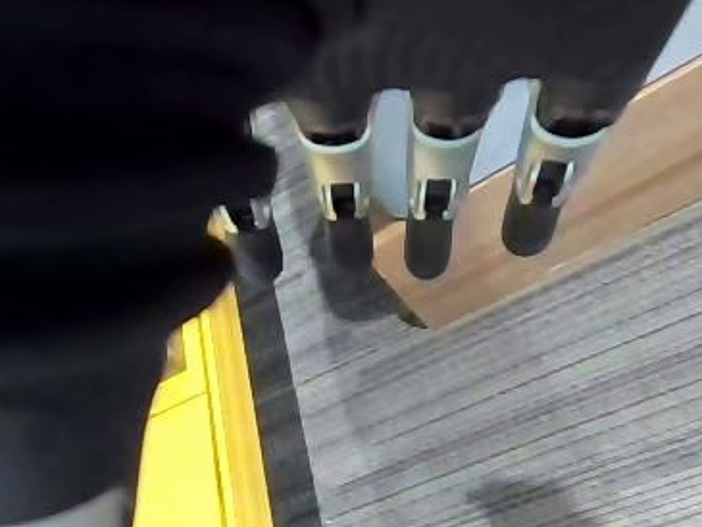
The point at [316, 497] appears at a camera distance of 64.8 cm.
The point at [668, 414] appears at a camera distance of 56.2 cm.
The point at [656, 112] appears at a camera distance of 53.1 cm.
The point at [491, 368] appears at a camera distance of 64.2 cm.
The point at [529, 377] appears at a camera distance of 62.3 cm.
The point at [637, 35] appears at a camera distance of 9.7 cm.
